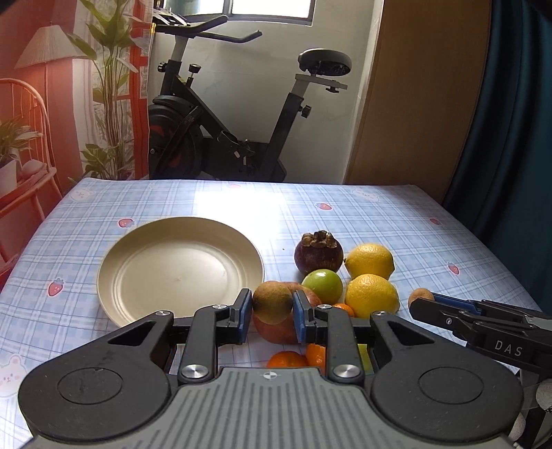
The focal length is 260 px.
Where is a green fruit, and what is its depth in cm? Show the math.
Position in the image: (326, 284)
Edges: (311, 272), (340, 298)
Span in the image = sqrt((340 - 311)^2 + (298 - 272)^2) = 39 px
Physical span ≈ 4.3 cm
Depth = focal length * physical span / span in the image = 260 * 4.3 / 39 = 28.7 cm
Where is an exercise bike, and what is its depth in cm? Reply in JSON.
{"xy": [181, 152], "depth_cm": 113.0}
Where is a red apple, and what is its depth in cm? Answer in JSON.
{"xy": [282, 332], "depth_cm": 21.8}
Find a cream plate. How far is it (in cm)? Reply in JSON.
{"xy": [181, 265], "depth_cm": 30.8}
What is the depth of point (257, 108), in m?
1.23
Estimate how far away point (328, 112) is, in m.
1.15
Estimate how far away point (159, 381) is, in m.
0.05
